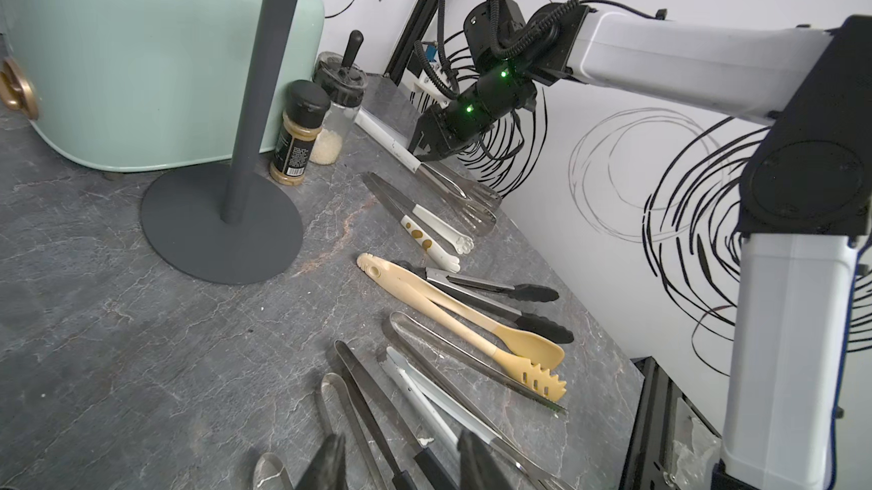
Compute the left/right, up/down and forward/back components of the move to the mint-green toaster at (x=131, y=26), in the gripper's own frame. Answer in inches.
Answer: left: 6.8 inches, up: 4.4 inches, forward: 7.7 inches
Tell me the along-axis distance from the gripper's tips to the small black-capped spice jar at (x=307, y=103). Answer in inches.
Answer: 11.2 inches
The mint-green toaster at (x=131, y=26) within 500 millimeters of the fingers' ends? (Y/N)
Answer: Y
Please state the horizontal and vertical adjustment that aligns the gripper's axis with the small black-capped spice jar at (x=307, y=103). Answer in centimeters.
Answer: left: 8.8 centimeters, up: 6.0 centimeters
